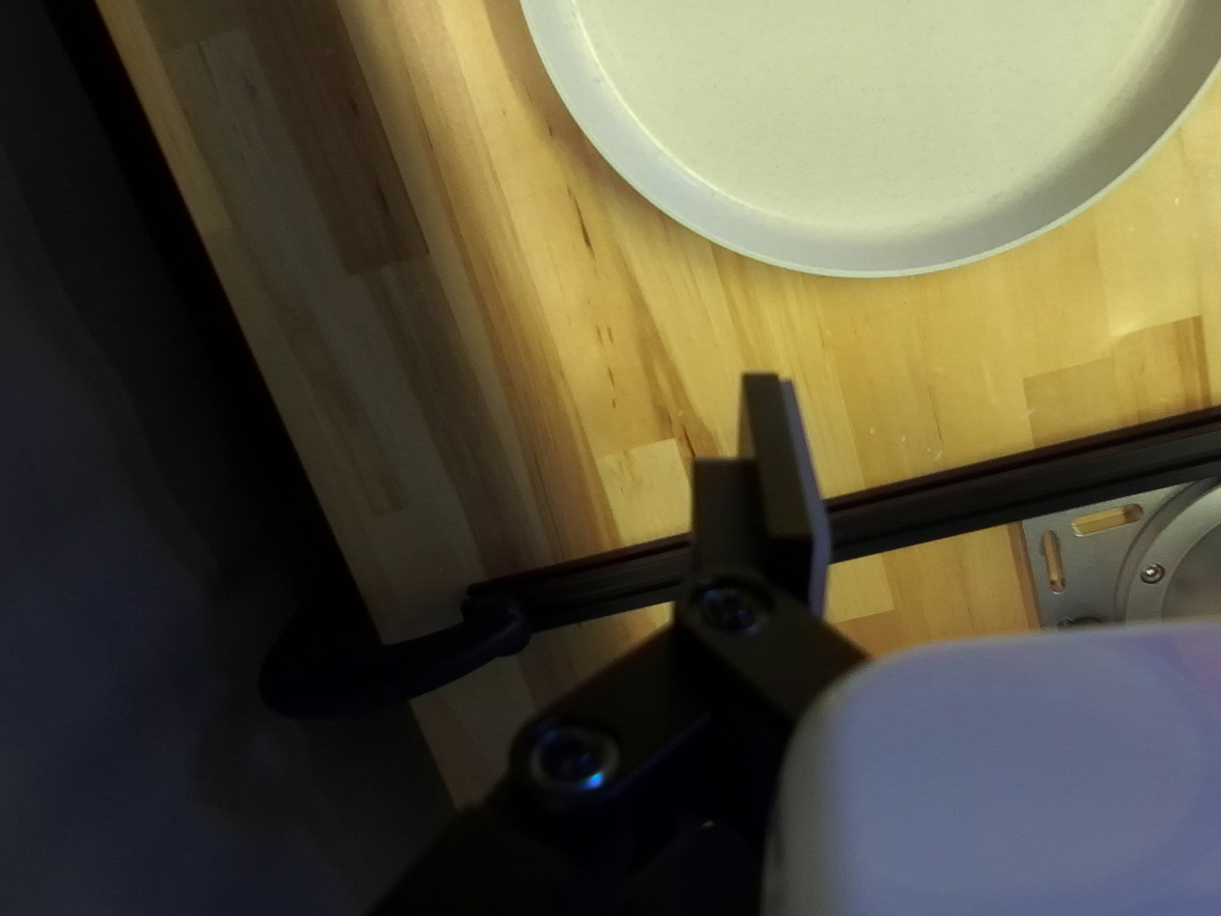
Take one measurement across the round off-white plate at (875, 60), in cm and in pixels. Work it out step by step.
True size: about 22.4 cm
Edge pixels: (550, 74), (1211, 74)
Size in the image = 1211 - 550 = 661 px
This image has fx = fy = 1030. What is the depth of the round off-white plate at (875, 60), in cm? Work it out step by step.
Depth = focal length * true size / size in the image = 1030 * 22.4 / 661 = 34.9 cm
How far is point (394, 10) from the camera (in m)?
0.363
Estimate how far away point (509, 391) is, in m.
0.415
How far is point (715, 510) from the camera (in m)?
0.125
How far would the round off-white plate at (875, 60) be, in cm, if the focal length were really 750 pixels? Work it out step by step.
Depth = focal length * true size / size in the image = 750 * 22.4 / 661 = 25.4 cm
